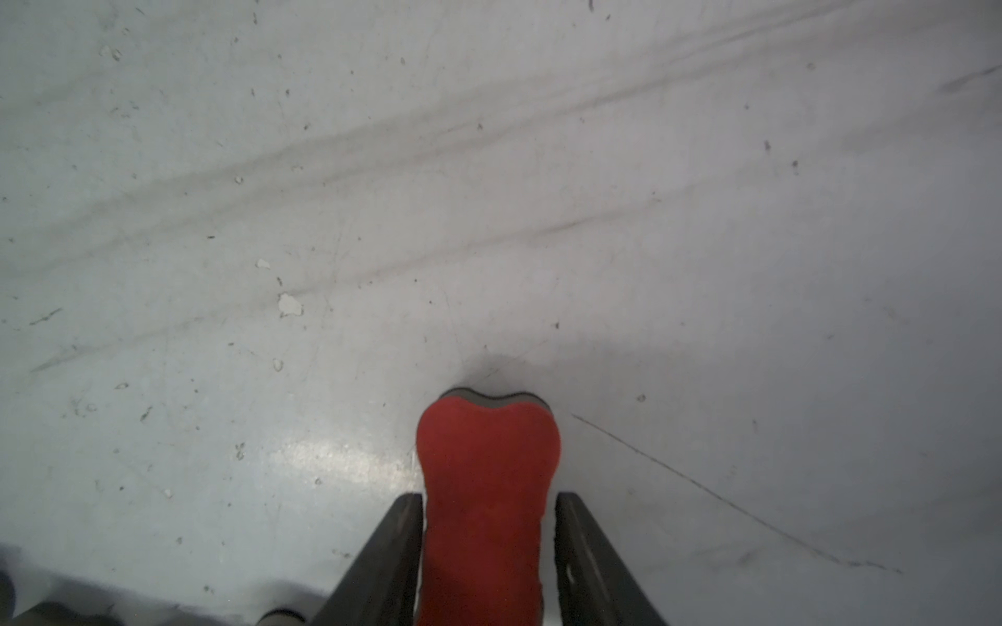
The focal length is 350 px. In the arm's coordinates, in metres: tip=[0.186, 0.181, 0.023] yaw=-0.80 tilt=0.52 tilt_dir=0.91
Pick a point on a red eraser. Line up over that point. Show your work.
Red eraser: pixel (488, 459)
Going straight down, the gripper lands at: (490, 513)
Offset right in the image ≈ 0.000 m
Offset up in the image ≈ 0.017 m
Image right, in the arm's axes = (cos(yaw), sin(yaw)) = (cos(-0.80), sin(-0.80)) = (0.697, -0.717)
Image up, in the arm's axes = (-sin(yaw), cos(yaw)) = (0.717, 0.697)
Move = offset right * image right + offset up * image up = 0.000 * (0.697, -0.717) + 0.017 * (0.717, 0.697) = (0.012, 0.012) m
Target = tip + move = (0.186, 0.181) + (0.012, 0.012) = (0.198, 0.193) m
Length of the move = sqrt(0.012^2 + 0.012^2) = 0.017 m
Lined up before moving (within 0.02 m)? 0.017 < 0.02, so yes
